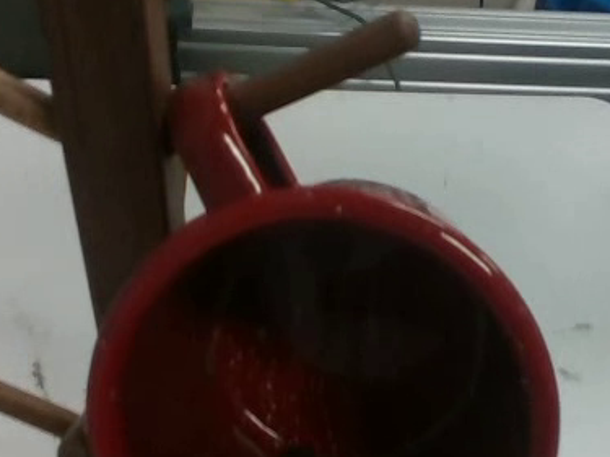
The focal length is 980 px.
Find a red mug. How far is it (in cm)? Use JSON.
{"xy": [327, 317], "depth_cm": 26.3}
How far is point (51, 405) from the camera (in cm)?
30.9
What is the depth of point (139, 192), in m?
0.23
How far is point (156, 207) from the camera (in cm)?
23.0
